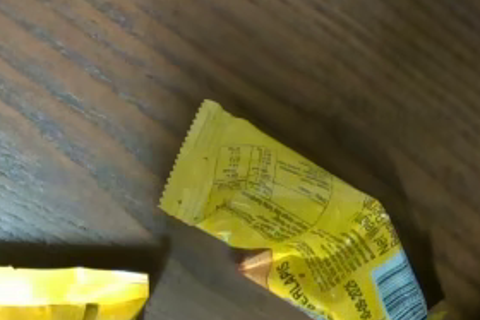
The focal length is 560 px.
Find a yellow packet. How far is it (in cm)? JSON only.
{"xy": [251, 192], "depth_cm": 16.0}
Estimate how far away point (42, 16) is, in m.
0.185
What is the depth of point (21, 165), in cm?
18.9
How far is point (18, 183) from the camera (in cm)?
19.0
